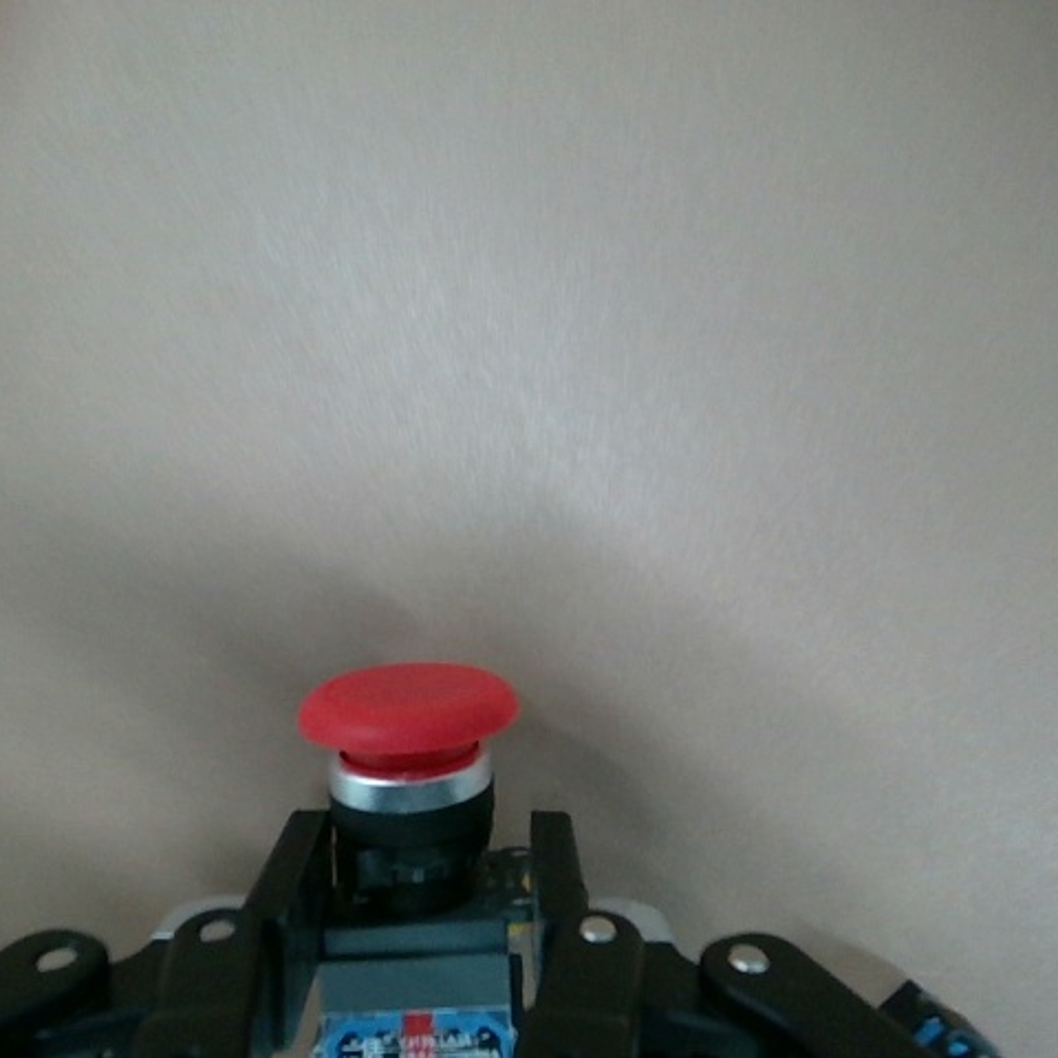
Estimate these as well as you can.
Q1. What would the red button measure tip to tip? Measure in centimeters. Just the number.
A1. 3.6

Q2. Guess how far the red button is from the lens. Measure in centimeters. Just the number.
A2. 13.5

